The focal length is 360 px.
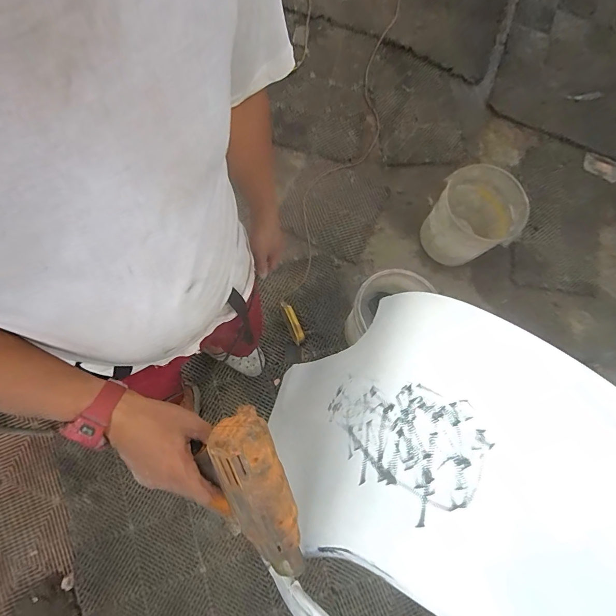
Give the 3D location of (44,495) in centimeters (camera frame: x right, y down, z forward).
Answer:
(-94.7, 67.3, 123.2)

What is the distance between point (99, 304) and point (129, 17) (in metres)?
0.21

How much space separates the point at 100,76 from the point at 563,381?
0.59 m

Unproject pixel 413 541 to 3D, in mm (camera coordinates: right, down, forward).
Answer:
(126, 284, 435)

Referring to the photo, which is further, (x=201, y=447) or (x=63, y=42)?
(x=201, y=447)

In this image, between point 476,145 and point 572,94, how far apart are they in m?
0.46

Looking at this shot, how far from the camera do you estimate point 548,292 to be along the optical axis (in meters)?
1.64

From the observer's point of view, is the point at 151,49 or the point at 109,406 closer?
the point at 151,49

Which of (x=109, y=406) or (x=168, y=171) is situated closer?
(x=168, y=171)

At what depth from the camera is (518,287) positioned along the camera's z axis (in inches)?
65.09

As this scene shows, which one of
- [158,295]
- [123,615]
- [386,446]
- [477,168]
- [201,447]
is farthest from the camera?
[477,168]

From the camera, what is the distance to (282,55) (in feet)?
1.27

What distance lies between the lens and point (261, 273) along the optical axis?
0.73 metres

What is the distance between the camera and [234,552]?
1.24m

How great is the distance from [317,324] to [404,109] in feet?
3.60

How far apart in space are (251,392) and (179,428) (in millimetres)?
1003

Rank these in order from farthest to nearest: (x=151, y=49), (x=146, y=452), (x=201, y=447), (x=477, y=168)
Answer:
(x=477, y=168)
(x=201, y=447)
(x=146, y=452)
(x=151, y=49)

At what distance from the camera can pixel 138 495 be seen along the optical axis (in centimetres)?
127.0

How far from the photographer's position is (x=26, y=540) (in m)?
1.19

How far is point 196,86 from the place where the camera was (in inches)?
9.34

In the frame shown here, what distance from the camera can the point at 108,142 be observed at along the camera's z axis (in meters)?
0.22

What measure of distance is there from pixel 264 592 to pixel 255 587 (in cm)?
3.4

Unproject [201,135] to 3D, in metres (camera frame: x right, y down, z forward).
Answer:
(-0.076, -0.121, 0.260)
